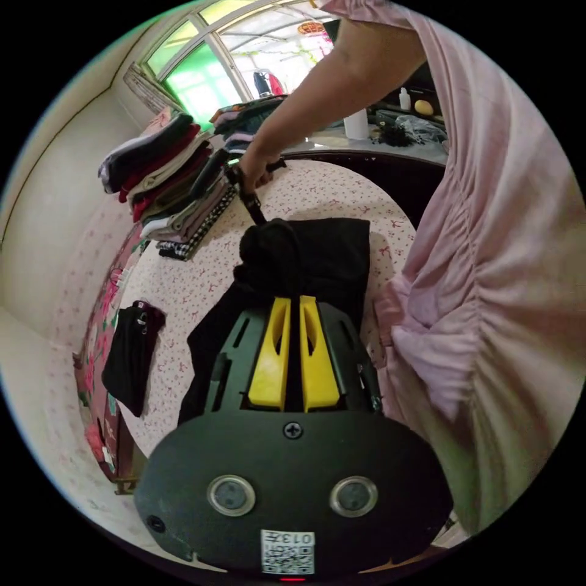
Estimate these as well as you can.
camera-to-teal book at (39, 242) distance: Not in the image
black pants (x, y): (329, 256)
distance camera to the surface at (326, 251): 351 millimeters
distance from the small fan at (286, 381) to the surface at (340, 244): Not visible
